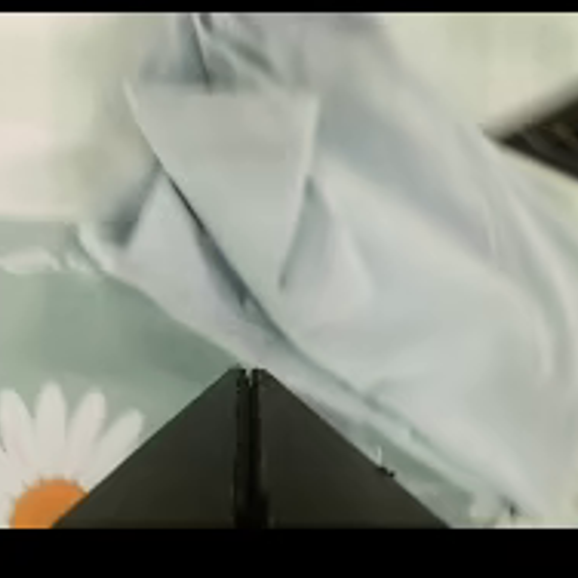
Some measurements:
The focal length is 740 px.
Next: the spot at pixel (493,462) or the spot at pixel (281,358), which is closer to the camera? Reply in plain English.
The spot at pixel (281,358) is nearer.

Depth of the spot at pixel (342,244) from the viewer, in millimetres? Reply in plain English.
The depth is 416 mm.

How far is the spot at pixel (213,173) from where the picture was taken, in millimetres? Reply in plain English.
375 mm, roughly.

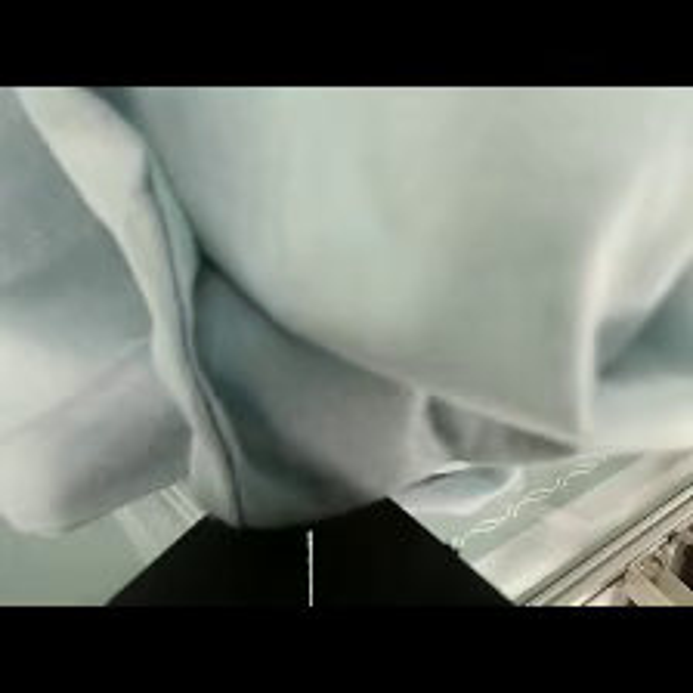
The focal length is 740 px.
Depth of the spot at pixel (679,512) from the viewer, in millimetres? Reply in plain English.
The depth is 481 mm.

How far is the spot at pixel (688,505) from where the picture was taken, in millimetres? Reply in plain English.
485 mm, roughly.

